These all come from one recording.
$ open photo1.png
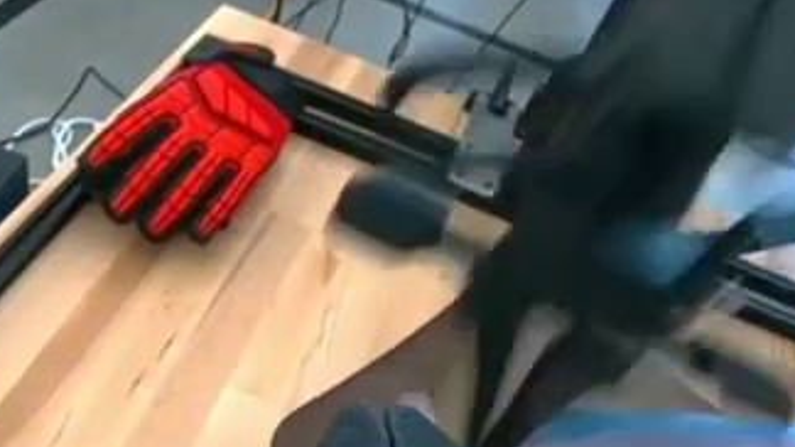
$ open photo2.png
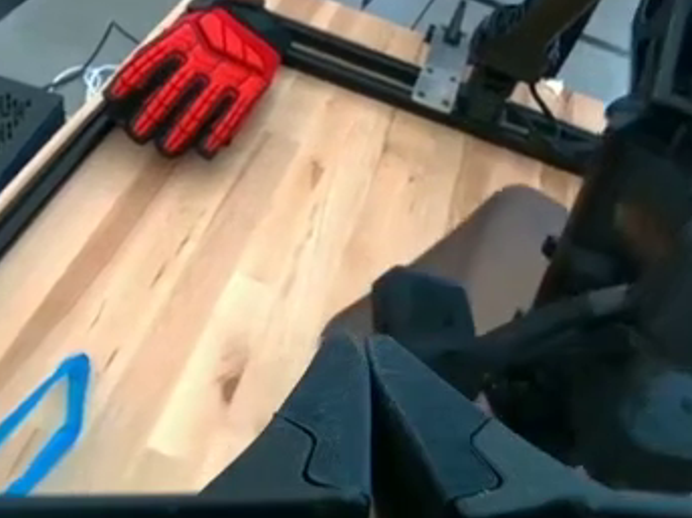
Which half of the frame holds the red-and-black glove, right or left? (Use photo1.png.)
Left
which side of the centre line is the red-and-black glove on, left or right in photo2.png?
Left
